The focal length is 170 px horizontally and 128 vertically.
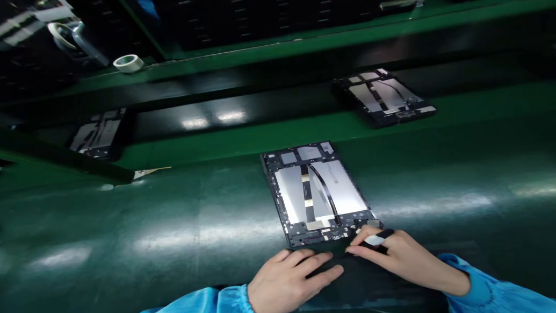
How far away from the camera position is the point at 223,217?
0.321 meters

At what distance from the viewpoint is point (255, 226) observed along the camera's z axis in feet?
0.992

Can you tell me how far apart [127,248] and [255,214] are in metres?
0.266

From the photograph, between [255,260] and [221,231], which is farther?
[221,231]

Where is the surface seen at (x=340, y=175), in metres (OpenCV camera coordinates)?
(0.121, 0.048, 0.326)

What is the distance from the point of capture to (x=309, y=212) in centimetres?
28.5

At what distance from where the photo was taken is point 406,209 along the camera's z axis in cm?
29.4

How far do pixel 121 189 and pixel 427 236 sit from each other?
2.074 ft

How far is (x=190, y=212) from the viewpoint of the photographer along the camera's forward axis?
13.14 inches

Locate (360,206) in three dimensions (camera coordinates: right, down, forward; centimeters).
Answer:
(14.0, 11.2, 27.9)

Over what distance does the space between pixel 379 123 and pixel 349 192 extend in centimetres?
24.0

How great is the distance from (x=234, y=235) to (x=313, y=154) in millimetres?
258

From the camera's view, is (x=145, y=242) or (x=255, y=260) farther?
(x=145, y=242)

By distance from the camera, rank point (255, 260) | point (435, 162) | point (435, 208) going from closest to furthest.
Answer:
point (255, 260)
point (435, 208)
point (435, 162)

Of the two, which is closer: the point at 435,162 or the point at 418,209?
the point at 418,209

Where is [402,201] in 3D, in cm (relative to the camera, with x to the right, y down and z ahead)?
(22.9, 10.9, 30.4)

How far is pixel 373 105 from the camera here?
440 mm

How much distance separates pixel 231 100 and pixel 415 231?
2.467ft

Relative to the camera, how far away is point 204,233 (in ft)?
0.995

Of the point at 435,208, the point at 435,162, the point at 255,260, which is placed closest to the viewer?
the point at 255,260

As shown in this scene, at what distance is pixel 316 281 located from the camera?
8.32 inches

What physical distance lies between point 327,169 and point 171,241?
0.352 metres

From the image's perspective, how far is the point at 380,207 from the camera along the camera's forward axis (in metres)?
0.302
